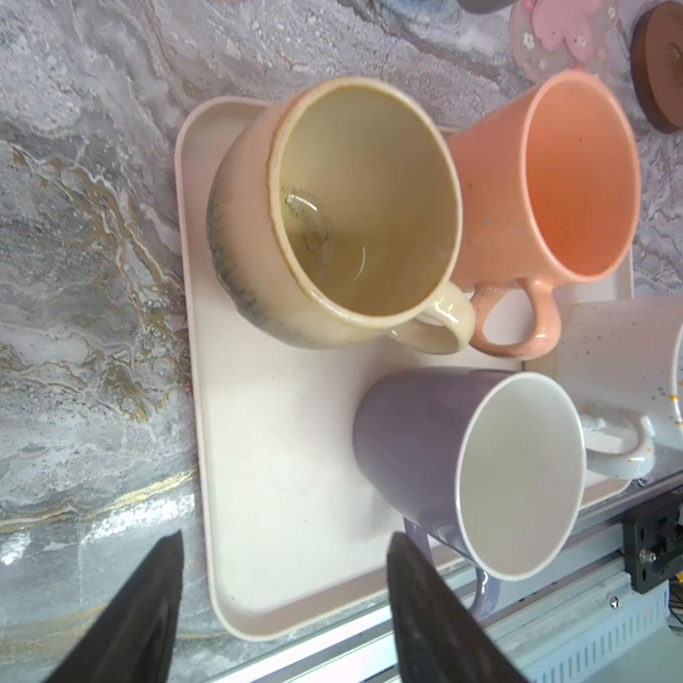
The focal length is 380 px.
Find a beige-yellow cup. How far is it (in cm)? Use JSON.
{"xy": [333, 212], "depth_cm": 20.6}
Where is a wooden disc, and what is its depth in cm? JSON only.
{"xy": [667, 44], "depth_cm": 36.5}
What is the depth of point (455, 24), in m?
0.275
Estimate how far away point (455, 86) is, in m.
0.275
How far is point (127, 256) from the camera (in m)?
0.193
